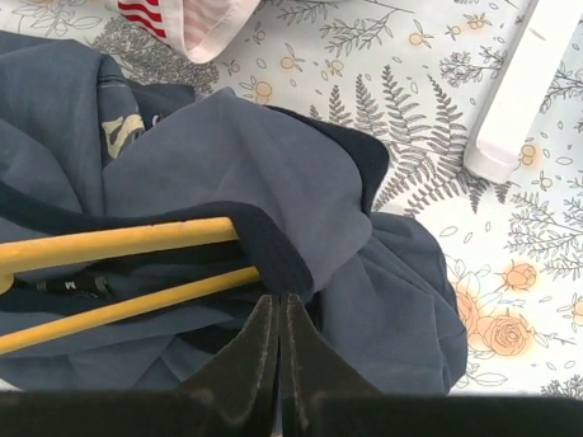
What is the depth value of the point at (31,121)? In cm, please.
About 28.3 centimeters.
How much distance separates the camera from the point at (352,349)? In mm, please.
Around 246 millimeters.
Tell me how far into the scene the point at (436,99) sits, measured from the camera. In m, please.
The camera is 0.339 meters from the point at (436,99).
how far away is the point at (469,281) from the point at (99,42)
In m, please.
About 0.299 meters, straight-line.
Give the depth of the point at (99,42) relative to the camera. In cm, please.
Maybe 34.8 centimeters.
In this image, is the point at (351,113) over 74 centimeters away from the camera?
no
